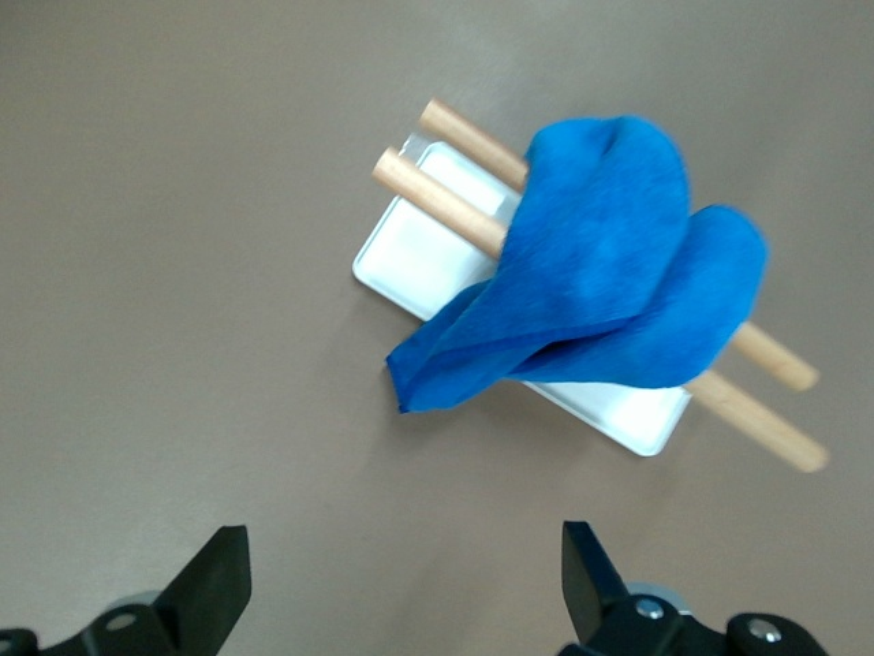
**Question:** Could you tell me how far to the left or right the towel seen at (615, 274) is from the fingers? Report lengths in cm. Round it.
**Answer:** right 8

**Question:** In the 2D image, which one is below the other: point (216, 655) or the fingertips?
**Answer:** point (216, 655)

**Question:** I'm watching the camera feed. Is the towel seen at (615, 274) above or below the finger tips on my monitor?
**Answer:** above

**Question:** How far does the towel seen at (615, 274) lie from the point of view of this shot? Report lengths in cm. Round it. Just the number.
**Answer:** 21

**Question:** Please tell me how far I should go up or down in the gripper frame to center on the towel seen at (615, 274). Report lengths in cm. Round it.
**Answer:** up 8

